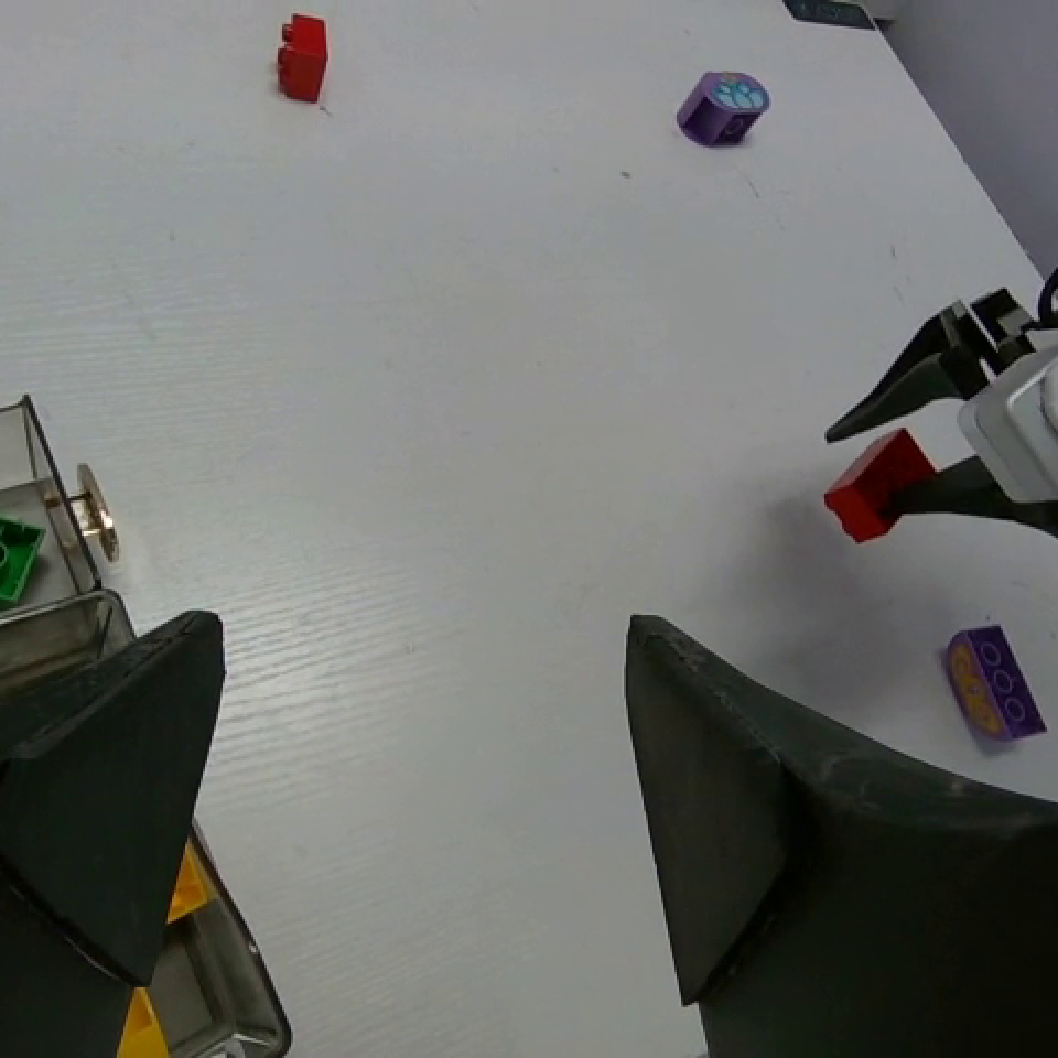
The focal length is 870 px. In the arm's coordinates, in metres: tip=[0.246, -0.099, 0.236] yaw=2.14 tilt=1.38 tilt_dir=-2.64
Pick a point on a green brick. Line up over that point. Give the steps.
Green brick: at (5, 545)
Spot straight below the gripper: (236, 833)
Gap right in the image ≈ -0.102 m
Gap up in the image ≈ 0.094 m
Image right, in the arm's axes = (cos(yaw), sin(yaw)) = (cos(2.14), sin(2.14)) = (-0.539, 0.842)
Image up, in the arm's axes = (-sin(yaw), cos(yaw)) = (-0.842, -0.539)
Move = gap right · image right + gap up · image up = -0.102 · (-0.539, 0.842) + 0.094 · (-0.842, -0.539) = (-0.024, -0.137) m
Target = tip + move = (0.246, -0.099) + (-0.024, -0.137) = (0.222, -0.236) m
Length of the move = √((-0.024)² + (-0.137)²) = 0.139 m
Already lined up (within 0.02 m)? 0.139 ≥ 0.02, so no
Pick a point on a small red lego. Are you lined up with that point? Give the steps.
Small red lego: at (303, 56)
Spot straight below the gripper: (236, 833)
Gap right in the image ≈ -0.021 m, after correcting for the viewing angle (in raw pixels, the point is right of the landing spot)
Gap up in the image ≈ 0.409 m
Image right, in the arm's axes = (cos(yaw), sin(yaw)) = (cos(2.14), sin(2.14)) = (-0.539, 0.842)
Image up, in the arm's axes = (-sin(yaw), cos(yaw)) = (-0.842, -0.539)
Move = gap right · image right + gap up · image up = -0.021 · (-0.539, 0.842) + 0.409 · (-0.842, -0.539) = (-0.333, -0.238) m
Target = tip + move = (0.246, -0.099) + (-0.333, -0.238) = (-0.087, -0.337) m
Length of the move = √((-0.333)² + (-0.238)²) = 0.409 m
Lined up (within 0.02 m)? 0.409 ≥ 0.02, so no
